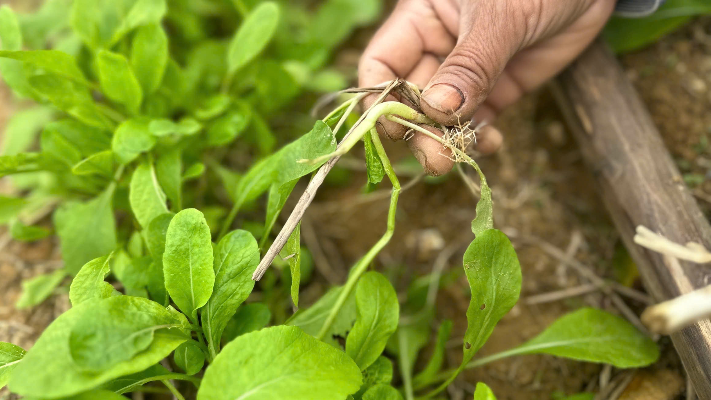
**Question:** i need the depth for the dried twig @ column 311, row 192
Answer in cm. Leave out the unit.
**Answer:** 38.8

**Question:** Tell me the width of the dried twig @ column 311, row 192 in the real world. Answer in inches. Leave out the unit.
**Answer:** 0.2

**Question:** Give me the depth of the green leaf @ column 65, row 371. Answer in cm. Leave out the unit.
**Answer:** 34.0

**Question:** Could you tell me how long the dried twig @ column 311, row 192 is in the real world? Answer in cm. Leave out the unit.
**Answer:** 12.6

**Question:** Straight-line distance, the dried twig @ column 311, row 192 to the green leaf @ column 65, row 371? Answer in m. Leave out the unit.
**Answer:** 0.144

